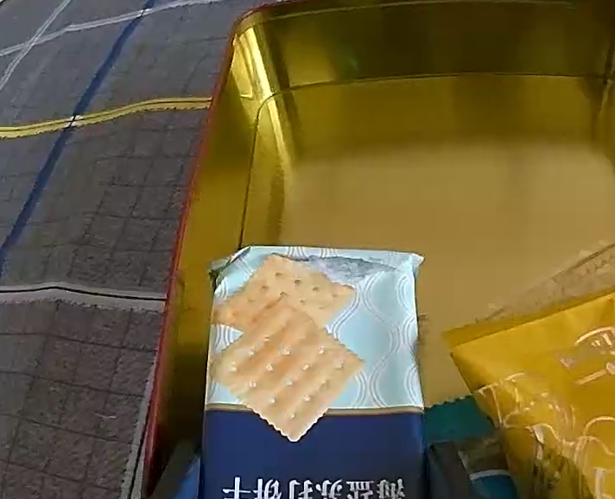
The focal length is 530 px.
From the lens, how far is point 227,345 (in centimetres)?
13.0

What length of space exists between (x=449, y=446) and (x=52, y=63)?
0.344 metres

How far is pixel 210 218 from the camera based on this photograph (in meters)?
0.160

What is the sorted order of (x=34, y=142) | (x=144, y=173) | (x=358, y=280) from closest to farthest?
(x=358, y=280) → (x=144, y=173) → (x=34, y=142)

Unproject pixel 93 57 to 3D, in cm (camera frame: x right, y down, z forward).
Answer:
(-13.6, -12.7, 30.9)

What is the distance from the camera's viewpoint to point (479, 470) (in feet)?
0.377

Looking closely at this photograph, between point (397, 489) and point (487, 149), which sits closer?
point (397, 489)

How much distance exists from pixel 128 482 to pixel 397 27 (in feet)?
0.661

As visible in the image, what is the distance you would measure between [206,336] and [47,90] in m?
0.248

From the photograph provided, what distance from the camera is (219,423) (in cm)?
11.7

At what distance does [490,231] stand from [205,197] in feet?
0.328

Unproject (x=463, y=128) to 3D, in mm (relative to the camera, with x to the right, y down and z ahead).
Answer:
(64, -52, 212)

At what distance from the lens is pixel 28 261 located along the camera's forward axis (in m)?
0.219

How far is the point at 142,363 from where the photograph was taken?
0.178 m

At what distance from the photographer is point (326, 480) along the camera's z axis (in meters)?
0.108

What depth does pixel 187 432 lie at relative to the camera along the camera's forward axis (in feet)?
0.395

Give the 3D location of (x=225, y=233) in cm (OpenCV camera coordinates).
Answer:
(-2.7, -0.5, 17.2)

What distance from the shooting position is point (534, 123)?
0.684 feet

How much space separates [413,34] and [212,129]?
10.2 centimetres

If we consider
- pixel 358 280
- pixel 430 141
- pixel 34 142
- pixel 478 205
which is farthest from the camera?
pixel 34 142

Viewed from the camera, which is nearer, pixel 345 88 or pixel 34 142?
pixel 345 88

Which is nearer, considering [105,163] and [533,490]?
[533,490]
